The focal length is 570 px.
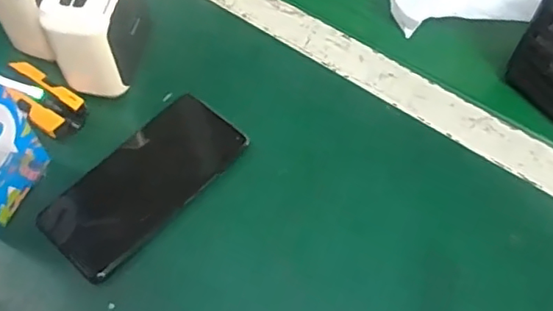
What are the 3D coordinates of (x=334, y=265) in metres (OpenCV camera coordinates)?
(0.040, 0.076, 0.392)

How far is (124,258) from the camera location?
15.17 inches

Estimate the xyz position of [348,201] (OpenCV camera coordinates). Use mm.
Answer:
(52, 34, 413)

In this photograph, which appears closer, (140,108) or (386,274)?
(386,274)

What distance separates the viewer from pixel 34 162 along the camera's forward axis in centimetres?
41.1

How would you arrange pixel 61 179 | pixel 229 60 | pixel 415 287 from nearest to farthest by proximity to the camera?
pixel 415 287 < pixel 61 179 < pixel 229 60

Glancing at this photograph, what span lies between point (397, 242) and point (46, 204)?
25.9 centimetres

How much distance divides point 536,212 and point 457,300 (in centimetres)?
8.9

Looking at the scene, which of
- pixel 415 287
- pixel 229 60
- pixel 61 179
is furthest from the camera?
pixel 229 60

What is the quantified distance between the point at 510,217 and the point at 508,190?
0.023m

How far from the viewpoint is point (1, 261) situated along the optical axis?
1.262ft

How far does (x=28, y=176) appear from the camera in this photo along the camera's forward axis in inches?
15.94

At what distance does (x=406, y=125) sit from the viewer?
0.451 m

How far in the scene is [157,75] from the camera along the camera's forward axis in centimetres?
47.0

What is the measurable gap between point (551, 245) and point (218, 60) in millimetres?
288

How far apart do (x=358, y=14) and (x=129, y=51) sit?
0.245 m

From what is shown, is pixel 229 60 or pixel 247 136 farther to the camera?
pixel 229 60

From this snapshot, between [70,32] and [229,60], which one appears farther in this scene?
[229,60]

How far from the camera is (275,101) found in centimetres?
46.3

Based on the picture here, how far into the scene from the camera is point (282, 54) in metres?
0.491

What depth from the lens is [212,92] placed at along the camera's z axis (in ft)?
1.528

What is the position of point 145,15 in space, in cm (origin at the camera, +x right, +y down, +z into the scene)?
(-11.1, -11.8, 47.6)

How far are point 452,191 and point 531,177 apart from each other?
0.062 metres
